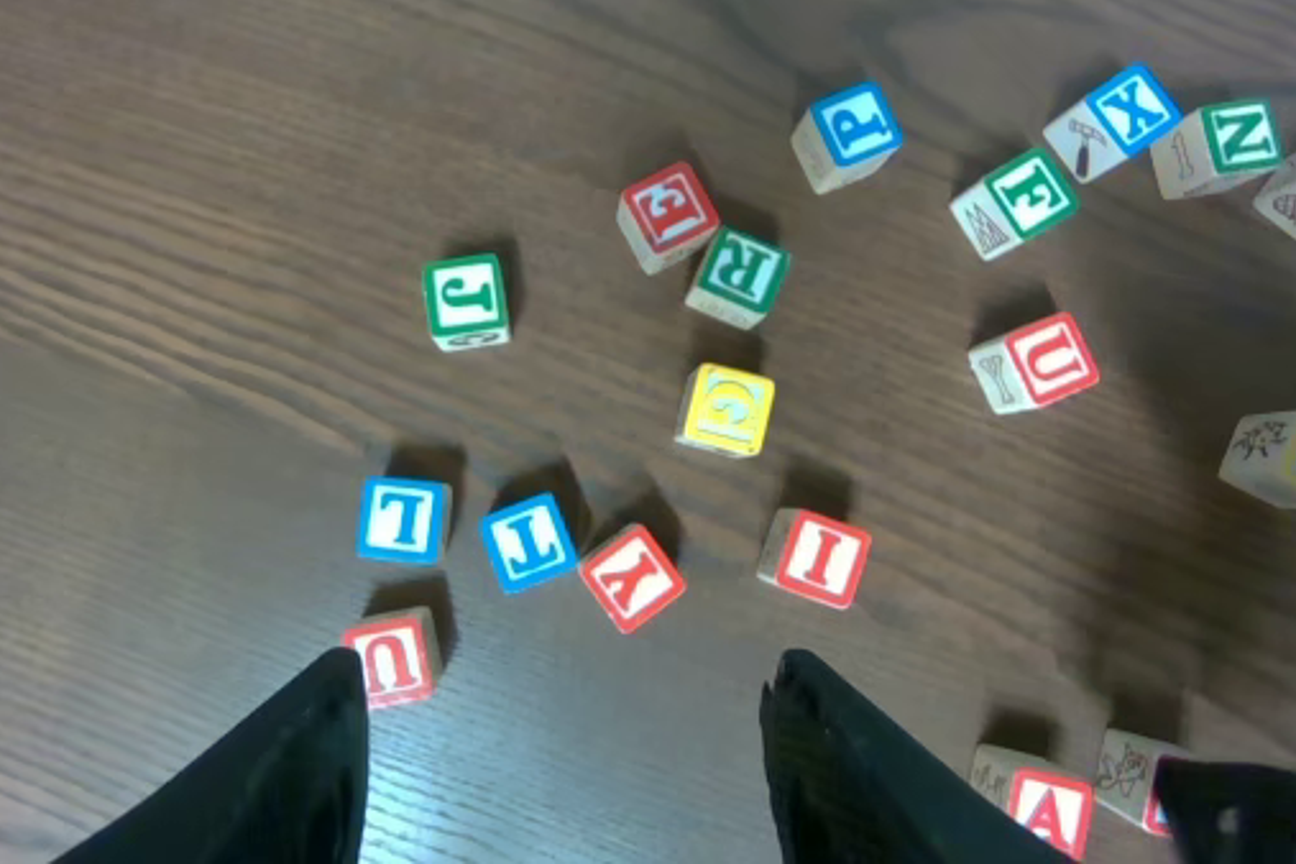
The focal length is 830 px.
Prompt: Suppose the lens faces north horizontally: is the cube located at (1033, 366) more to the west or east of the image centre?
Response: east

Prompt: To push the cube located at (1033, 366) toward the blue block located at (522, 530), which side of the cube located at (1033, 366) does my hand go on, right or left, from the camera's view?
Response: right

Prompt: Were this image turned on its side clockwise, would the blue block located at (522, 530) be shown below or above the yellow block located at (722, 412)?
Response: above

